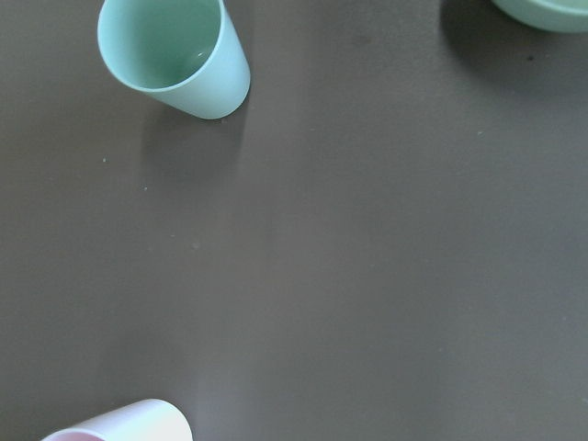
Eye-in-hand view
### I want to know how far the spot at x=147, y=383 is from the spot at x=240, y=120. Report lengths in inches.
I get 7.9 inches.

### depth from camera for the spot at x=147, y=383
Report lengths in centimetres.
Roughly 30.5 centimetres from the viewpoint.

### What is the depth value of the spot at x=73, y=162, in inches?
Around 13.1 inches.

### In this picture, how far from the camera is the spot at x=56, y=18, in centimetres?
Estimated at 34.8 centimetres.

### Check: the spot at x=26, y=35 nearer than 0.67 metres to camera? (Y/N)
Y.

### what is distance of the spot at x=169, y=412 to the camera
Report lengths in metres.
The spot at x=169, y=412 sits about 0.289 metres away.

